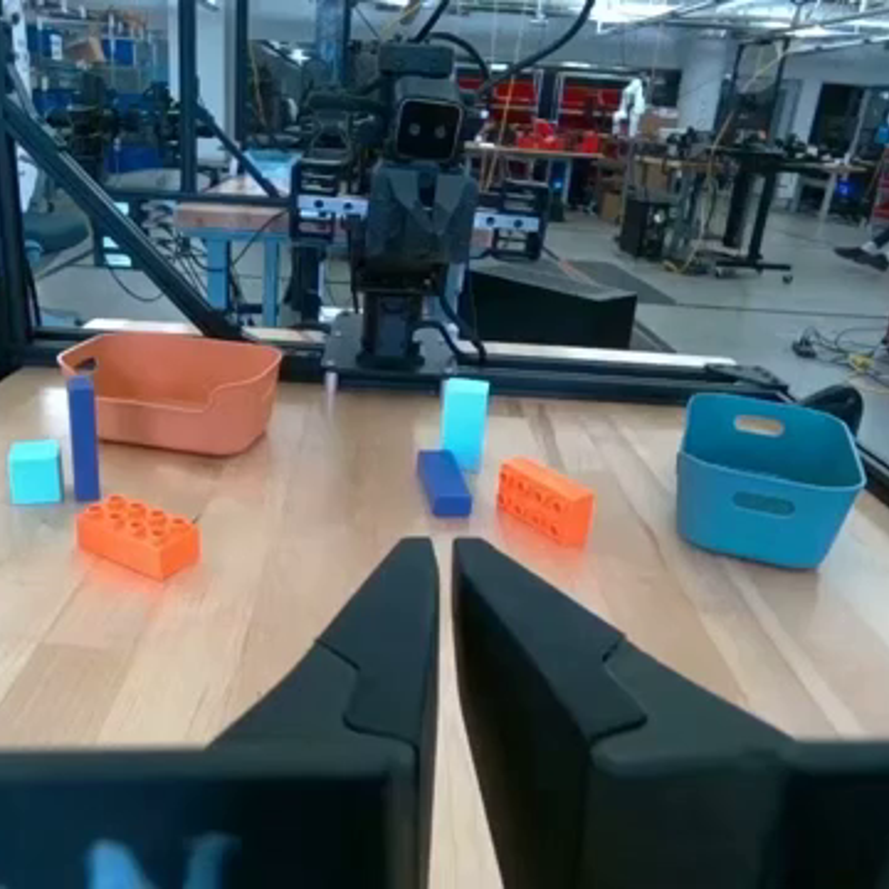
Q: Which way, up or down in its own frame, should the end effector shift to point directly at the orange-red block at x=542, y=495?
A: down
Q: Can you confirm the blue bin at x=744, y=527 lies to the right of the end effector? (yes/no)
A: yes
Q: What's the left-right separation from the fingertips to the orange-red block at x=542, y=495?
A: 90 mm right
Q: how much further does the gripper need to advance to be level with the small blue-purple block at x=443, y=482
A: 393 mm
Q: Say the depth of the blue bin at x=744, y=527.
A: 469 mm
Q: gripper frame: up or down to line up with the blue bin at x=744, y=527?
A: down
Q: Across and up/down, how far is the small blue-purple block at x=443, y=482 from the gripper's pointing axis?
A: 33 mm right, then 160 mm down
